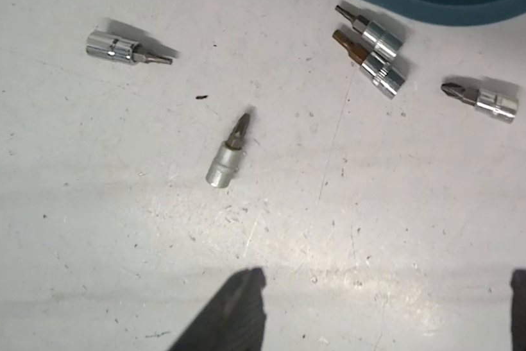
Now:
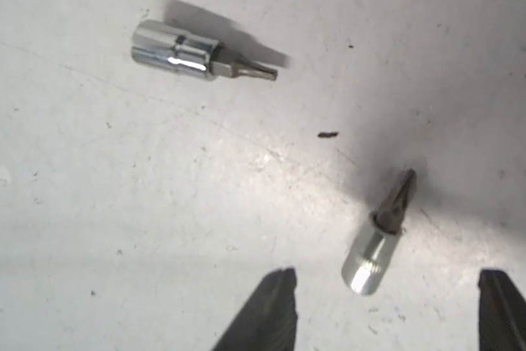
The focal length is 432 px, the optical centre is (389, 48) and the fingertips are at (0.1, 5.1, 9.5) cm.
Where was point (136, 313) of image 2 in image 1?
[74, 227]
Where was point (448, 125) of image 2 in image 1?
[268, 88]
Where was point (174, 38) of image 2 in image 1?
[112, 40]
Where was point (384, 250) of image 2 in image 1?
[230, 160]
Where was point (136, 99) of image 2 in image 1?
[86, 81]
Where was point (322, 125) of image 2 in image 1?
[198, 91]
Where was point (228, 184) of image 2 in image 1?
[141, 132]
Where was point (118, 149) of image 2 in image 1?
[71, 113]
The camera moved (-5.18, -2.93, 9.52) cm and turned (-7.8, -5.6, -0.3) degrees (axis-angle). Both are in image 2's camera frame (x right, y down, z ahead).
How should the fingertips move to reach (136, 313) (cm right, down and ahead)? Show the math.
Same point in image 1: (74, 227)
Lens distortion: small
Without the rotation = (74, 227) rotated by (7.8, 5.6, 0.3) degrees = (145, 151)
Shift in y = 151 - 313 = -162 px
Pixels from centre = 151 - 48 = 103 px
Depth = (focal length * move down - pixels from centre * move ahead) / shift = (432 * (-2.93) - 103 * 9.52) / (-162) = (-1265.76 - 980.56) / (-162) = -2246.32 / (-162) = 13.9 cm
Right of the camera ≈ -8.2 cm
Down from the camera ≈ 8.0 cm
Offset = (right, down, depth) - fingertips = (-8.2, 8.0, 13.9) - (0.1, 5.1, 9.5) = (-8.3, 2.9, 4.4) cm
Between the fingers? no
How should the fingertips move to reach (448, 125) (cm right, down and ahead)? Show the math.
Same point in image 1: (268, 88)
Lens distortion: small
Without the rotation = (268, 88) rotated by (7.8, 5.6, 0.3) degrees = (313, 28)
Shift in x = 313 - 448 = -135 px
Pixels from centre = 313 - 389 = -76 px
Depth = (focal length * move right - pixels from centre * move ahead) / shift = (432 * (-5.18) - (-76) * 9.52) / (-135) = (-2237.76 - (-723.52)) / (-135) = -1514.24 / (-135) = 11.2 cm
Right of the camera = (x - centre x) * depth / focal length = (448 - 389) * 11.2 / 432 = 1.5 cm
Down from the camera = (y - centre y) * depth / focal length = (125 - 48) * 11.2 / 432 = 2.0 cm
Offset = (right, down, depth) - fingertips = (1.5, 2.0, 11.2) - (0.1, 5.1, 9.5) = (1.4, -3.1, 1.7) cm
Between the fingers? no
